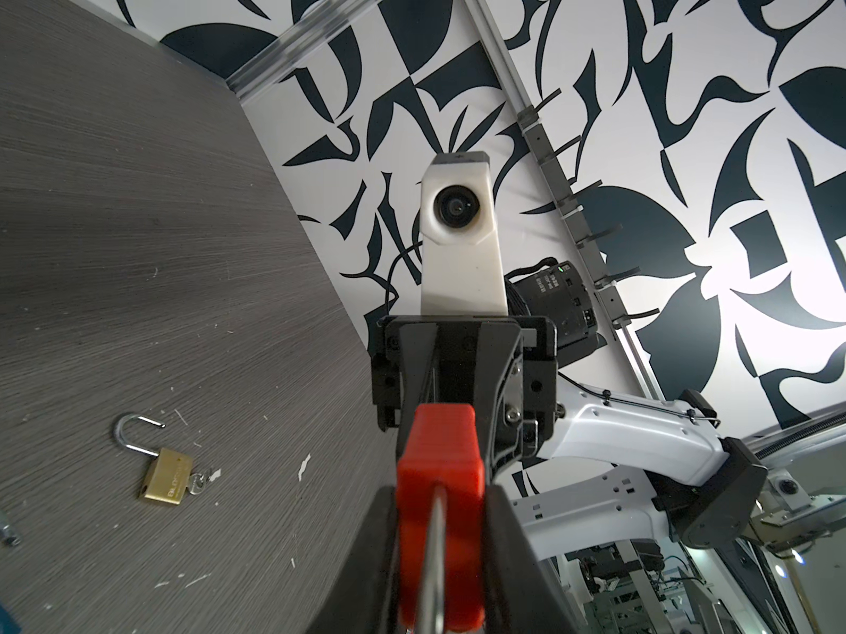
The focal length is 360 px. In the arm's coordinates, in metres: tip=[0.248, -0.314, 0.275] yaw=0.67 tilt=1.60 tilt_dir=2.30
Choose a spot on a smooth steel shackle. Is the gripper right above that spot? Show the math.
Smooth steel shackle: at (434, 552)
Where the gripper would land: below the image
Offset right in the image: about -0.013 m
Offset up in the image: about -0.020 m (measured parallel to the ground, though from here the point appears above the landing spot)
Image right, in the arm's axes = (cos(yaw), sin(yaw)) = (cos(0.67), sin(0.67)) = (0.784, 0.621)
Image up, in the arm's axes = (-sin(yaw), cos(yaw)) = (-0.621, 0.784)
Move = offset right * image right + offset up * image up = -0.013 * (0.784, 0.621) + (-0.020) * (-0.621, 0.784) = (0.002, -0.024) m
Goal = tip + move = (0.248, -0.314) + (0.002, -0.024) = (0.250, -0.338) m
Distance to move = sqrt(0.002^2 + (-0.024)^2) = 0.024 m
Lined up (within 0.02 m)? 0.024 >= 0.02, so no
